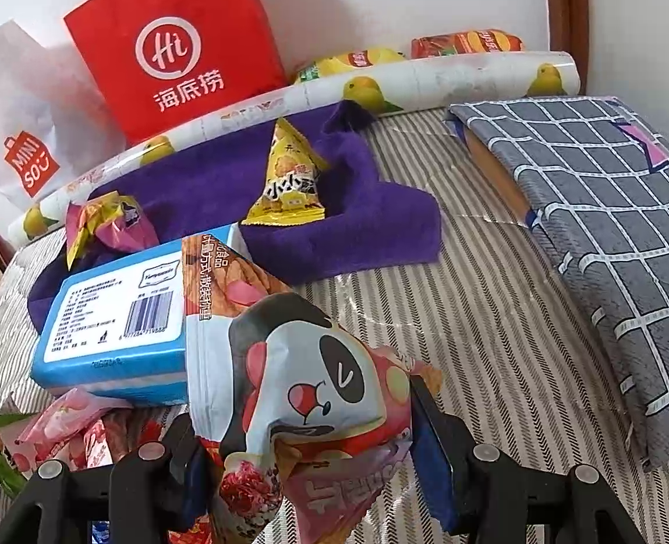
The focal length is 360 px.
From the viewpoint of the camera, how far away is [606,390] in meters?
0.14

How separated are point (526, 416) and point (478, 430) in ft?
0.09

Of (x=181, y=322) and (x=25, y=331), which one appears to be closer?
(x=181, y=322)

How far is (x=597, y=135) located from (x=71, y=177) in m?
0.65

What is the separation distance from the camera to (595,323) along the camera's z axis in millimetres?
163

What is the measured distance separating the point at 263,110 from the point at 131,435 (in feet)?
1.12

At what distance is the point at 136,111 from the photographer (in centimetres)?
39.5

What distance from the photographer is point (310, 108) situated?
0.37m

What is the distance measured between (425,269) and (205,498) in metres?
0.19

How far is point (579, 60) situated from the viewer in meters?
0.43

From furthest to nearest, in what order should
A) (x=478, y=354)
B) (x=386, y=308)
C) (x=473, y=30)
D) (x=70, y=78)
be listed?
1. (x=473, y=30)
2. (x=70, y=78)
3. (x=386, y=308)
4. (x=478, y=354)

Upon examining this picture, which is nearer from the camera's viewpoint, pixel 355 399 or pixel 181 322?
pixel 355 399

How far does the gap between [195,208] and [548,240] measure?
315mm

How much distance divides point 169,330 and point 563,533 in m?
0.18

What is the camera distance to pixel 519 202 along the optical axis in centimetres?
24.6

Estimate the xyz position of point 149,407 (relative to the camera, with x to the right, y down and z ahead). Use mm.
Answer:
(-119, 86, 197)

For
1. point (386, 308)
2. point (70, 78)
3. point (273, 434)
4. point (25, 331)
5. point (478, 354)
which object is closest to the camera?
point (273, 434)

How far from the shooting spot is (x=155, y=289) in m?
0.18

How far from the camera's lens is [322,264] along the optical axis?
240 mm

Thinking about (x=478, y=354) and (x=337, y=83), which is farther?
(x=337, y=83)

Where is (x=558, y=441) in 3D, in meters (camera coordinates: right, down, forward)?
(0.113, 0.082, 0.138)

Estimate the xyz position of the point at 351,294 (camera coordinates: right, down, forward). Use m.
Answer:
(0.011, 0.014, 0.232)

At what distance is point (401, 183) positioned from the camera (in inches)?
12.01
